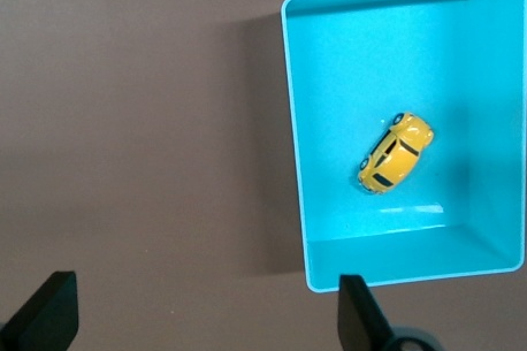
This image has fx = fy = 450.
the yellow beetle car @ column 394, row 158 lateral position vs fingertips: right by 20 cm
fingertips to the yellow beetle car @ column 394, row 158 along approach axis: 37 cm
